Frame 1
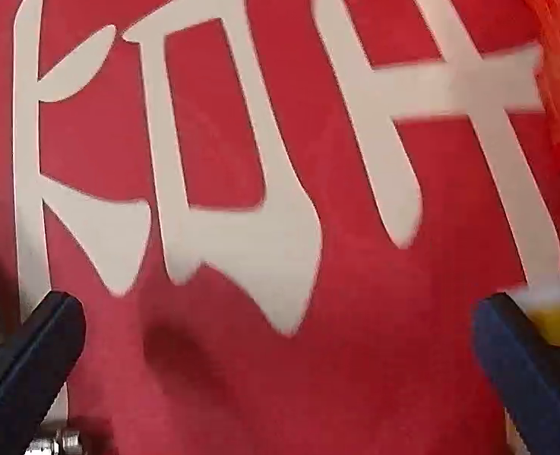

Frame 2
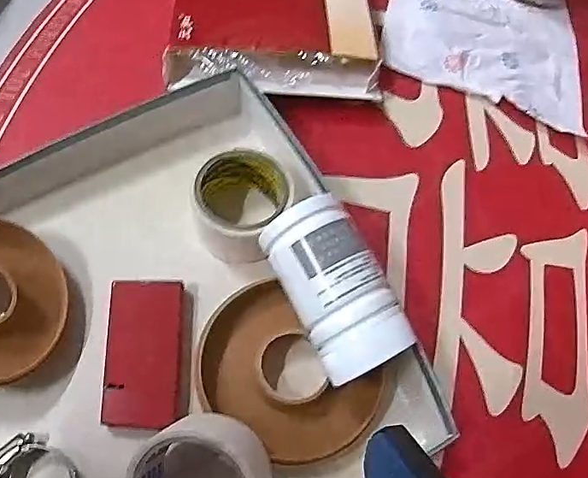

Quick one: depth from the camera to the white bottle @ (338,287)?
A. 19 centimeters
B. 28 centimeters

A

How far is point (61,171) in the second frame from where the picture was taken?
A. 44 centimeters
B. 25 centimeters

B

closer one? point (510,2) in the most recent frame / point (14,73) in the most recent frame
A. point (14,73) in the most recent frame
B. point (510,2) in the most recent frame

A

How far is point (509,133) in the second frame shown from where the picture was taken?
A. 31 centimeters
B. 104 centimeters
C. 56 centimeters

A

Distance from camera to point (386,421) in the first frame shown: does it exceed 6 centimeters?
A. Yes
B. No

A

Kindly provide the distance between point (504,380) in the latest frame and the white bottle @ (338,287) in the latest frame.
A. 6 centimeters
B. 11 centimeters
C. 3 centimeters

B

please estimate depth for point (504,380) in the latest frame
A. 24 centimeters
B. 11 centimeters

A

